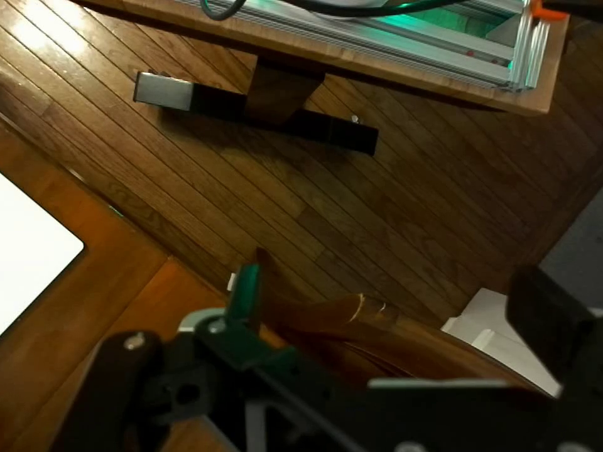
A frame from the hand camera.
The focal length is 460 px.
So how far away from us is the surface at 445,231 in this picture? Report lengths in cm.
145.8cm, roughly.
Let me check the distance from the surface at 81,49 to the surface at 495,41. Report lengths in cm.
About 105.4cm apart.
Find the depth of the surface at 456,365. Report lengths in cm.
It's roughly 37.8cm from the lens.
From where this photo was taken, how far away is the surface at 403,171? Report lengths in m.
1.410m from the camera.
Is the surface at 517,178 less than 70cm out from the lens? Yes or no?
No
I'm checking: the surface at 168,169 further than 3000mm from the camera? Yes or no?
No
